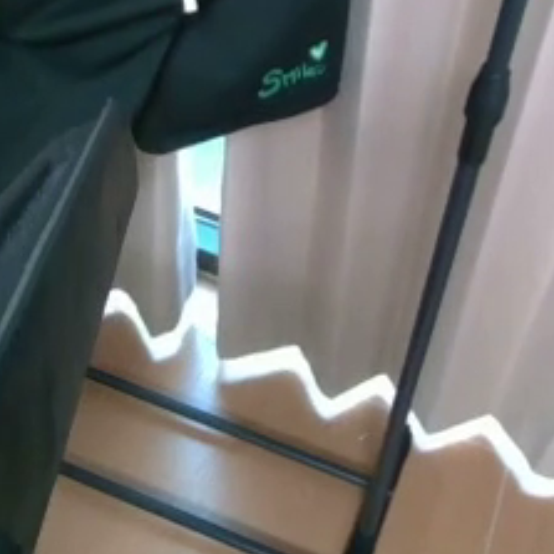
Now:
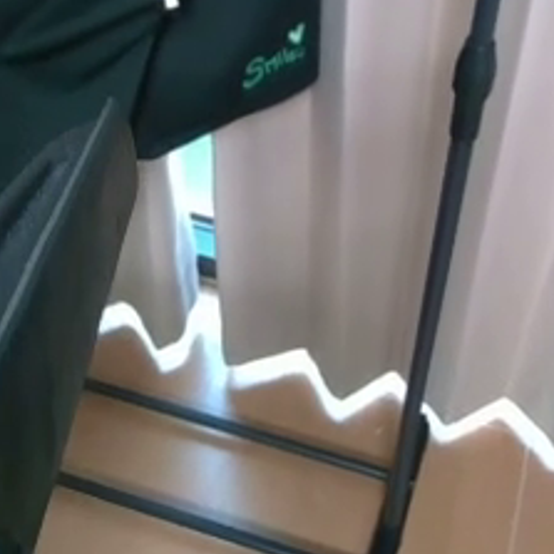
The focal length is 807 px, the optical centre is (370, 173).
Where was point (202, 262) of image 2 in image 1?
[202, 256]
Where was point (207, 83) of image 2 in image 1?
[221, 88]
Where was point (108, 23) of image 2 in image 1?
[126, 19]
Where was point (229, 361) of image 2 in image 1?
[222, 354]
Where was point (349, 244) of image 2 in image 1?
[348, 251]
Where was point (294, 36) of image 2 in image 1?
[315, 52]
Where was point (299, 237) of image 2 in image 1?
[299, 239]
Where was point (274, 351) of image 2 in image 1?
[267, 347]
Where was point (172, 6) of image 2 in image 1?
[191, 10]
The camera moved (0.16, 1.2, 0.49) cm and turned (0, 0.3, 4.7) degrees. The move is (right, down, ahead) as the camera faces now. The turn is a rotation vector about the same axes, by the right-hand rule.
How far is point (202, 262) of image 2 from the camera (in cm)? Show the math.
In image 1: (202, 256)
Lens distortion: small
Corrected for the turn = (202, 256) rotated by (0, -0.3, -4.7) degrees = (205, 270)
Disparity in y = 270 - 262 = 8 px, too small to triangulate
Depth by eye ≈ 136.3 cm
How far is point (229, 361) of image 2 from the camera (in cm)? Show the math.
In image 1: (222, 354)
Lens distortion: small
Corrected for the turn = (222, 354) rotated by (0, -0.3, -4.7) degrees = (233, 366)
Disparity in y = 366 - 361 = 5 px, too small to triangulate
Depth by eye ≈ 134.9 cm
